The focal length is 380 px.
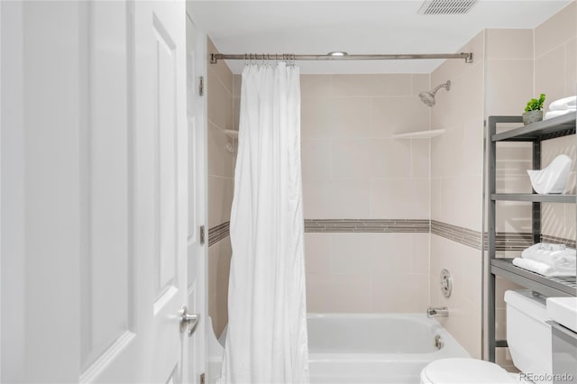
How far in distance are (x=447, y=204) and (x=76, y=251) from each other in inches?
98.9

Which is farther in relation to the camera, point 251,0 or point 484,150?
point 484,150

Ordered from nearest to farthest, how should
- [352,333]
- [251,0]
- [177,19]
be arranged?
[177,19]
[251,0]
[352,333]

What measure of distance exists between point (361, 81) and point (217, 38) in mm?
1193

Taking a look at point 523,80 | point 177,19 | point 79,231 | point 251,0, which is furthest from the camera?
point 523,80

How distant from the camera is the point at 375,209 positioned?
2.94 m

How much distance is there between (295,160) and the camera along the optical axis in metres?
2.01

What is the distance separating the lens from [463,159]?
235cm

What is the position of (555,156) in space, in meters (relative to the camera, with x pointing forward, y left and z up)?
(1.89, -1.32, 0.18)

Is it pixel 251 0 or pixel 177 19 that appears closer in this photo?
pixel 177 19

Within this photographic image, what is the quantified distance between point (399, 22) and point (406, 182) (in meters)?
1.26

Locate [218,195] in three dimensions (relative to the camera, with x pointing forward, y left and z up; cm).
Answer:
(238, 43, -2)

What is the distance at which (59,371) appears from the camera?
0.44 m

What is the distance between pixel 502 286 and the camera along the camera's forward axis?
6.89ft

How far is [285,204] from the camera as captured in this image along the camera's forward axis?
6.57ft

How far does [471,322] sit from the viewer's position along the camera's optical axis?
7.31 ft

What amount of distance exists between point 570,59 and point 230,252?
7.24ft

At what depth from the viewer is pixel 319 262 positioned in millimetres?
2945

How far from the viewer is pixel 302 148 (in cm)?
295

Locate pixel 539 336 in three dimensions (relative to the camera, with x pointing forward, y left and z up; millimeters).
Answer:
(1591, -1044, -602)

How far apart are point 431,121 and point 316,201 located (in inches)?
41.7

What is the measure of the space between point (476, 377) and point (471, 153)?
3.94 feet

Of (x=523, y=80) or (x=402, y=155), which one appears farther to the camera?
(x=402, y=155)
